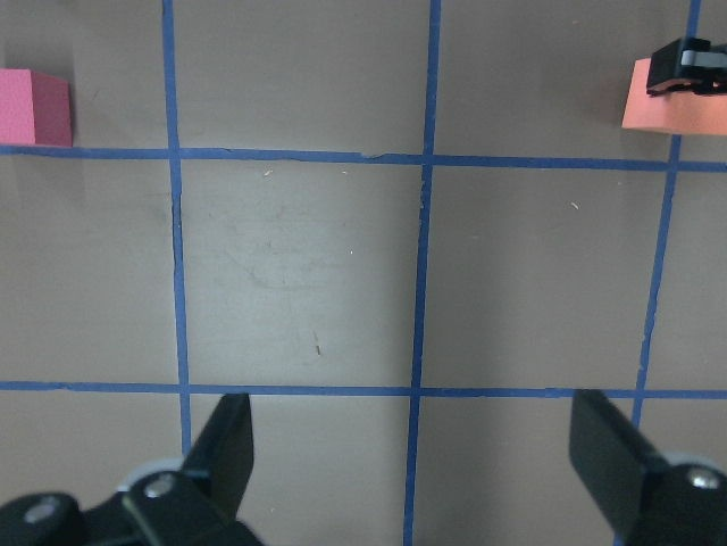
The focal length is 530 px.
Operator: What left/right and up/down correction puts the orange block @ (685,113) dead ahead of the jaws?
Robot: Move 24.1 centimetres right and 10.9 centimetres up.
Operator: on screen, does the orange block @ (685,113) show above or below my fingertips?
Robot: The orange block @ (685,113) appears above the fingertips in the frame.
